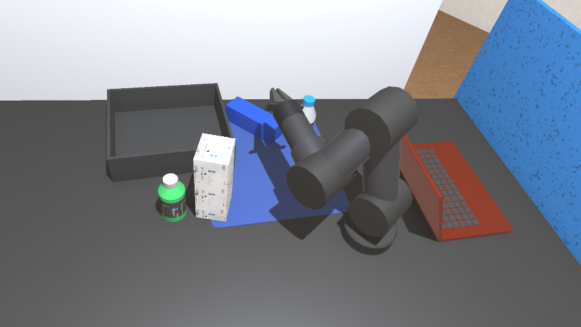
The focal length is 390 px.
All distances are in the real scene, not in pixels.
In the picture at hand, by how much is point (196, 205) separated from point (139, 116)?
14.72 inches

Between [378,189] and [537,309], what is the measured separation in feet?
1.486

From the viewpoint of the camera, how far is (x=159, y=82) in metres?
1.468

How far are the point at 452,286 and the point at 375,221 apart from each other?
9.38 inches

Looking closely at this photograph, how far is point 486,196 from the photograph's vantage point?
1.040 m

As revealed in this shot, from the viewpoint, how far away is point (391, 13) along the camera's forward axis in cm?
144.3

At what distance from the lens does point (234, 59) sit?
1456mm

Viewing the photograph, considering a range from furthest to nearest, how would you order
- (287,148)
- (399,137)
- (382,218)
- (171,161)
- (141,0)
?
1. (141,0)
2. (287,148)
3. (171,161)
4. (382,218)
5. (399,137)

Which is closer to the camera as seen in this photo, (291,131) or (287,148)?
(291,131)

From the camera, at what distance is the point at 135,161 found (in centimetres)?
88.1

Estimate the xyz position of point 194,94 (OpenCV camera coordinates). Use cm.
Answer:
(-26.9, -19.3, 109.3)

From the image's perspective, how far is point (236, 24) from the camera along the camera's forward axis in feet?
4.453

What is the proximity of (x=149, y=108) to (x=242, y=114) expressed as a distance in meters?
0.263

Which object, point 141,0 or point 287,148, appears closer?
point 287,148

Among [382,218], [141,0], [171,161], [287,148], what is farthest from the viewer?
[141,0]

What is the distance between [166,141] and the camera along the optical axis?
3.327 feet

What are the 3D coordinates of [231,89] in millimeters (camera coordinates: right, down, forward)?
(-233, -293, 1556)

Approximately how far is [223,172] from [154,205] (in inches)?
9.02

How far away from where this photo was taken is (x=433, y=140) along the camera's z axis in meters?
1.188

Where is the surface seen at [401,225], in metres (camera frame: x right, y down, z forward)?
(0.269, 0.150, 0.948)

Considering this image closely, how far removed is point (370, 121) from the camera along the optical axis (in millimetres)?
682

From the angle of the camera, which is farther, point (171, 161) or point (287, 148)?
point (287, 148)

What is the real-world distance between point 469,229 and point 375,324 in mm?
362
